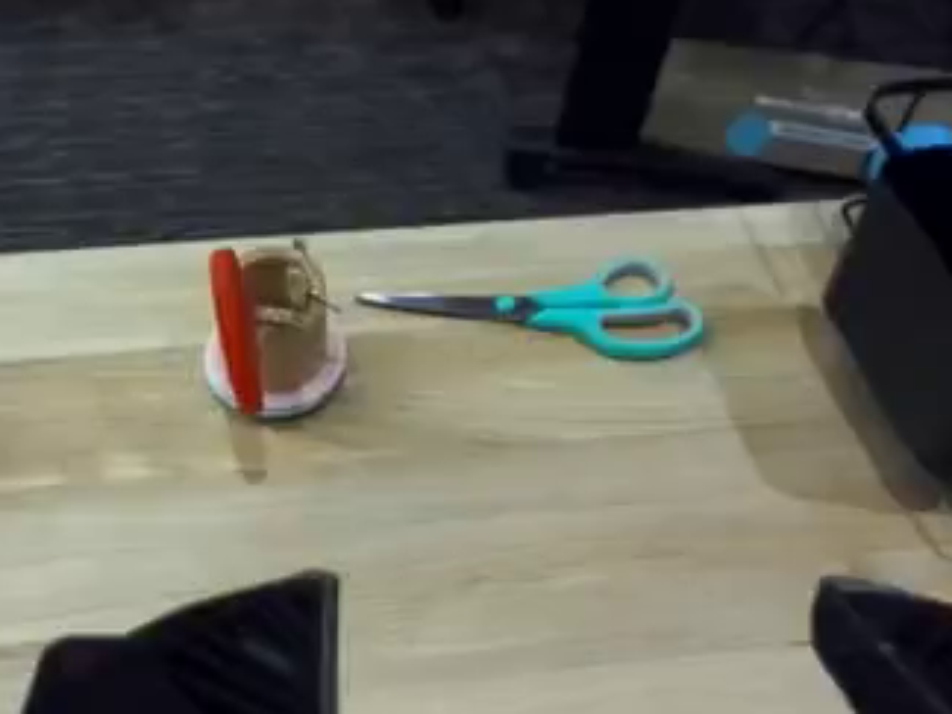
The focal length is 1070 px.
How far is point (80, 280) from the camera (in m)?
0.66
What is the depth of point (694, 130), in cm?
198.7
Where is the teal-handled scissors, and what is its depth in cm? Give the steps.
Location: (589, 309)
Edges: (398, 309), (697, 309)
Span in the image = 697 - 398 = 299 px
Real span: about 18.1 cm
Distance from the camera = focal length * real span / span in the image = 1070 * 18.1 / 299 = 64.8 cm
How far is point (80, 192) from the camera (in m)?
1.96
